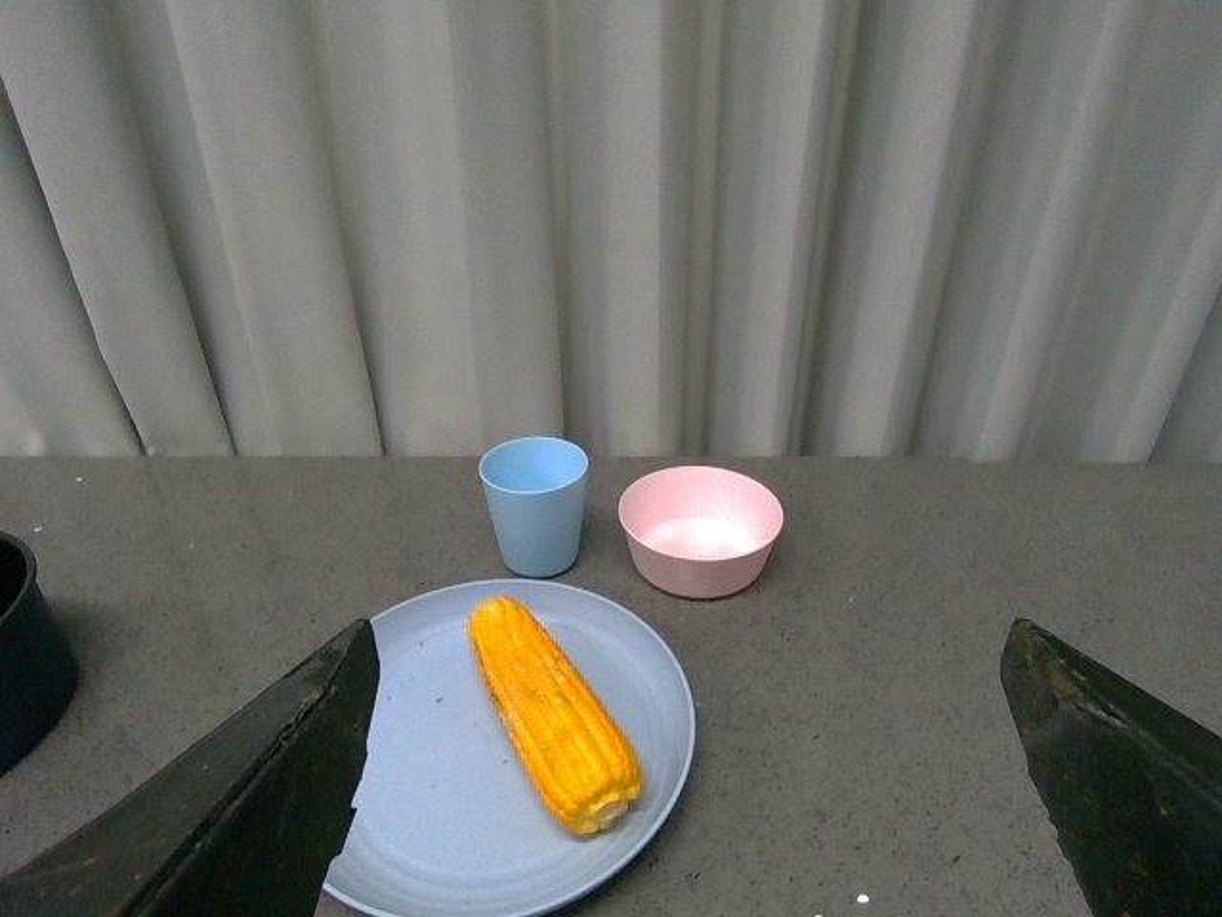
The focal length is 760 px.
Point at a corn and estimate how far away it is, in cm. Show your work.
Position in the image: (552, 711)
Edge pixels: (510, 736), (590, 688)
Span in the image = √((590 − 510)² + (736 − 688)²) = 93 px
Real span ≈ 4.8 cm
Distance from the camera = focal length × real span ÷ span in the image = 760 × 4.8 ÷ 93 = 39.2 cm
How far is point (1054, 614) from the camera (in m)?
0.523
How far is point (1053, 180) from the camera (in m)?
0.590
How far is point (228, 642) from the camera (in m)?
0.509
